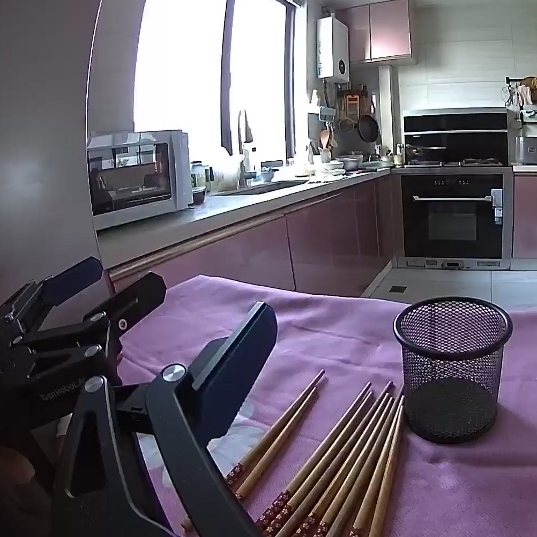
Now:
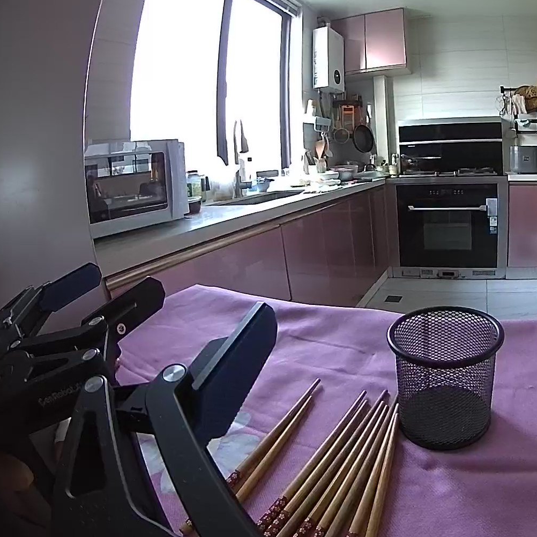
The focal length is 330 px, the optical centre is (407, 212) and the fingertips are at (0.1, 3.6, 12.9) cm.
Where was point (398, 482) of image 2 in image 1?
[404, 475]
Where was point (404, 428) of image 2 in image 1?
[410, 420]
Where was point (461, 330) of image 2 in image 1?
[468, 321]
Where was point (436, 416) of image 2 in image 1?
[442, 408]
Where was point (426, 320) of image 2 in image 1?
[433, 311]
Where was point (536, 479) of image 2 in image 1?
out of view
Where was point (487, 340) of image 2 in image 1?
[495, 331]
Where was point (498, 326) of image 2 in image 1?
[506, 317]
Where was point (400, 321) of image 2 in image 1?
[407, 311]
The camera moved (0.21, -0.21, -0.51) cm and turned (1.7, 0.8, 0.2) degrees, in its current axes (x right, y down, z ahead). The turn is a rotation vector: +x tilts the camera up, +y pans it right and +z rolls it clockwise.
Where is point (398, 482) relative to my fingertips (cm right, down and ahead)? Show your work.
In image 1: (404, 475)
Lens distortion: too large to triangulate
Depth by eye ≈ 17.6 cm
Right of the camera ≈ -0.6 cm
Down from the camera ≈ 19.2 cm
From the fingertips = (right, down, depth) − fingertips = (-0.6, 19.2, 17.6) − (0.1, 3.6, 12.9) = (-0.7, 15.6, 4.7) cm
Between the fingers? no
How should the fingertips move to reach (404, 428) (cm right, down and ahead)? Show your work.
In image 1: (410, 420)
Lens distortion: too large to triangulate
Depth by eye ≈ 22.5 cm
Right of the camera ≈ -0.3 cm
Down from the camera ≈ 17.4 cm
From the fingertips = (right, down, depth) − fingertips = (-0.3, 17.4, 22.5) − (0.1, 3.6, 12.9) = (-0.4, 13.8, 9.6) cm
Between the fingers? no
